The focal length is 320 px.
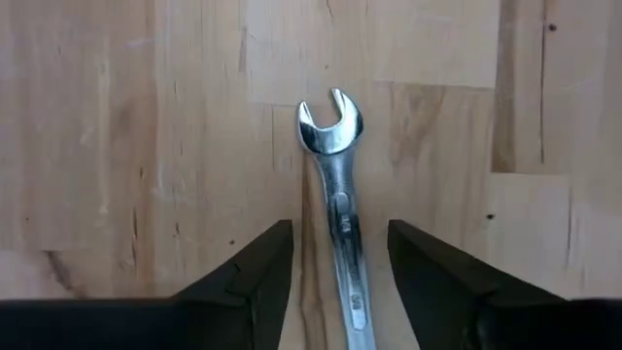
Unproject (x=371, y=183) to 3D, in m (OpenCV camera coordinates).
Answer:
(0.021, 0.002, 0.111)

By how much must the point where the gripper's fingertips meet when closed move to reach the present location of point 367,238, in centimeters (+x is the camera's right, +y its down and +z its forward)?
(0.9, 0.4, 0.3)

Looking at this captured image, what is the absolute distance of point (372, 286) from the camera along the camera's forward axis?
4.47 inches

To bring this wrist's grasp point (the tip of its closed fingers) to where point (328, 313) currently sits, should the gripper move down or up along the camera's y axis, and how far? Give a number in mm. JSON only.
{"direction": "down", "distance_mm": 31}

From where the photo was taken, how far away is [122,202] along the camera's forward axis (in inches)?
4.00

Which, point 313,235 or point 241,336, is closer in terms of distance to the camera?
point 241,336

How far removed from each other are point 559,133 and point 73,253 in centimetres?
17.9

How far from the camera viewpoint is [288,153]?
0.349 ft

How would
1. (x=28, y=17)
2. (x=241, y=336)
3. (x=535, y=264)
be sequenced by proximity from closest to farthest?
(x=241, y=336)
(x=28, y=17)
(x=535, y=264)

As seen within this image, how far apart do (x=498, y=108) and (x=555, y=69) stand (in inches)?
1.10

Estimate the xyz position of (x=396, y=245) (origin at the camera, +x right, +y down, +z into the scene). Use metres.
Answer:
(0.026, 0.021, 0.097)

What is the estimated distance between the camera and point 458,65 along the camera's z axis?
11.1cm

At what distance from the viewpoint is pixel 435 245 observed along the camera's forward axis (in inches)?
3.24

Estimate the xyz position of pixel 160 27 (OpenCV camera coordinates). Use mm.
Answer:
(-48, -47, 99)

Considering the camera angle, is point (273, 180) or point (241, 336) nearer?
point (241, 336)

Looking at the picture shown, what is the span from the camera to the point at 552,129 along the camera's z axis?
0.119 metres

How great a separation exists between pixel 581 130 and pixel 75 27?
0.182 meters

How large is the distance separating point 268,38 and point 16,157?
0.288ft

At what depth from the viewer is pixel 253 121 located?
10.4 cm

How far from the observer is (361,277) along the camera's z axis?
0.110m

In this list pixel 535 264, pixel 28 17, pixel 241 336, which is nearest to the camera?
pixel 241 336

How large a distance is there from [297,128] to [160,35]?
52 mm

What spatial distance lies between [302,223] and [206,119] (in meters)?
0.047

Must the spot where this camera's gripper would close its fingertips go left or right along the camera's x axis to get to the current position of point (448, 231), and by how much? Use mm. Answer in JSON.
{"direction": "right", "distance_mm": 40}

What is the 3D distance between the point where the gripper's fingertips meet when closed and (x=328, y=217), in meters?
0.007

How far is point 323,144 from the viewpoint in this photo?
4.16 inches

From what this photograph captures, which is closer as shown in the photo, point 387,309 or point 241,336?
point 241,336
